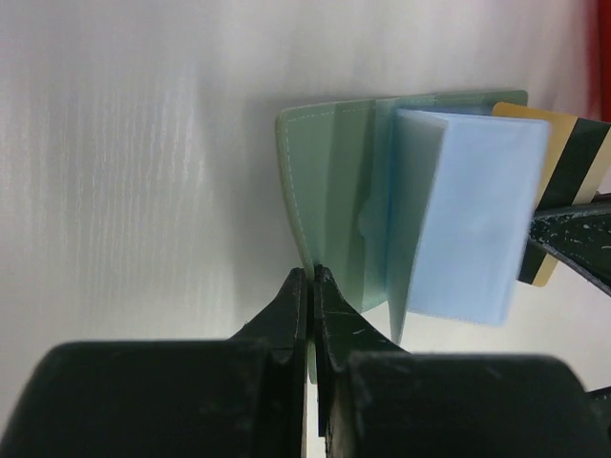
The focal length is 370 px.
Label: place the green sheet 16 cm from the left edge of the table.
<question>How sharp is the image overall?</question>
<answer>The image is somewhat soft, with slight blur around the objects.</answer>
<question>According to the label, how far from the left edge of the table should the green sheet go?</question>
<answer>It should go 16 cm from the left edge of the table.</answer>
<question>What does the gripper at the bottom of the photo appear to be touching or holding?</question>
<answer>The edge of a thin green sheet</answer>
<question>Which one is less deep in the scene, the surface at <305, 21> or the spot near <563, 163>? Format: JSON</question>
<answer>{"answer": "surface at <305, 21>"}</answer>
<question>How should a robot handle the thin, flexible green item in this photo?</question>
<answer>Grip its edge gently and avoid creasing it</answer>
